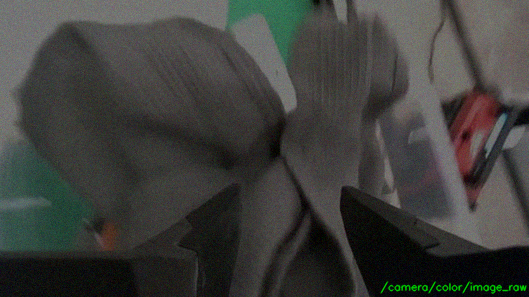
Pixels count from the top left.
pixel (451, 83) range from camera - 5 feet
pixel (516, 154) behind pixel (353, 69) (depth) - 4 feet
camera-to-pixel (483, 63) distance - 5 feet
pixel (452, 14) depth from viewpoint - 5 feet
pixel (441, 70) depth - 5 feet
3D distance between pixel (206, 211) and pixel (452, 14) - 6 feet
